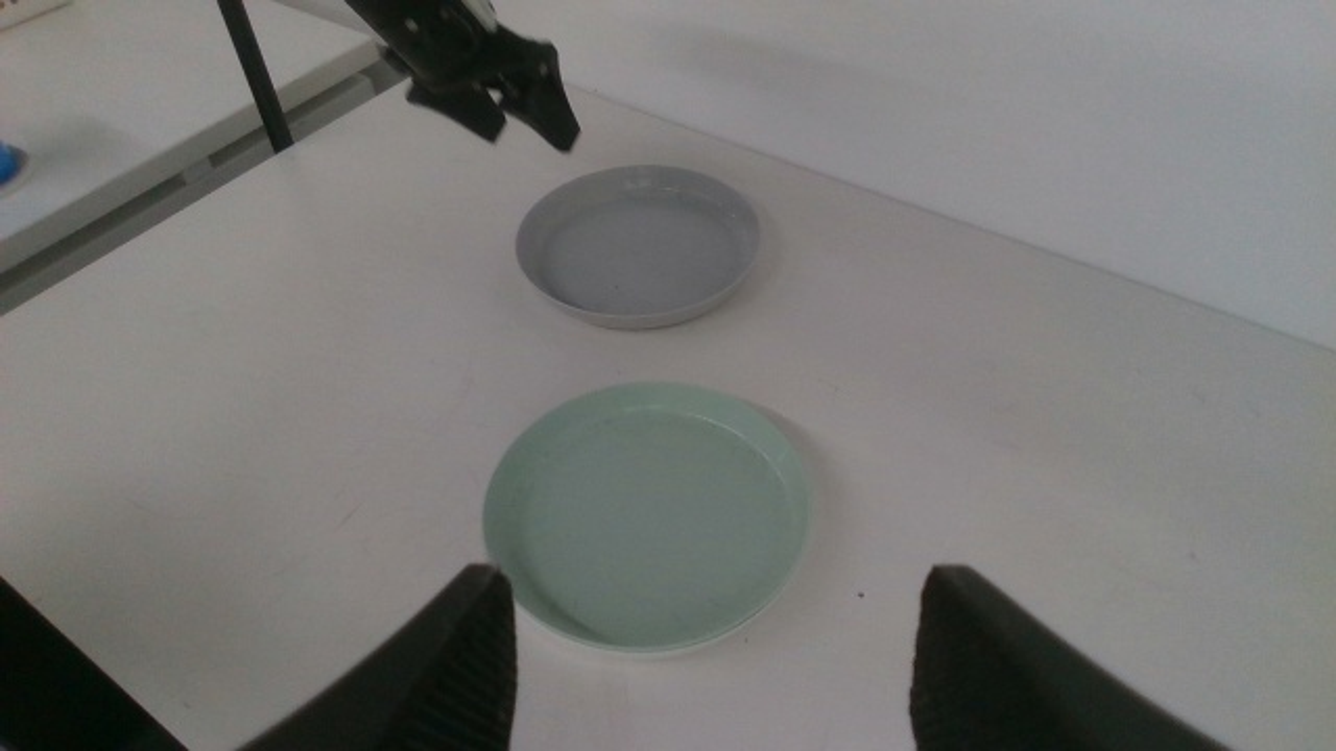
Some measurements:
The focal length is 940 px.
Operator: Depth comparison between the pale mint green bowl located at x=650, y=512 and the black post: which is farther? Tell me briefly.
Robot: It's the black post.
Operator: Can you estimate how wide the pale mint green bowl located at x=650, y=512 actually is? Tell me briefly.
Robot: roughly 0.183 m
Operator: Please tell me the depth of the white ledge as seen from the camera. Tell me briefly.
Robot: Maybe 0.827 m.
